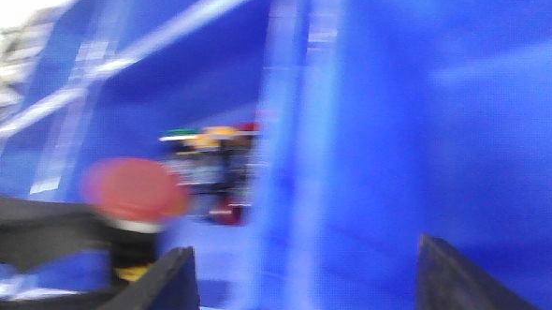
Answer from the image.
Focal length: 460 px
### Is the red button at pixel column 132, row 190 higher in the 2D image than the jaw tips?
Yes.

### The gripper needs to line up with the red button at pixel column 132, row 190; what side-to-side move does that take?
It comes to 7.2 centimetres to the left.

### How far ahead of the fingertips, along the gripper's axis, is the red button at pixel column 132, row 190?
Approx. 7.9 centimetres.

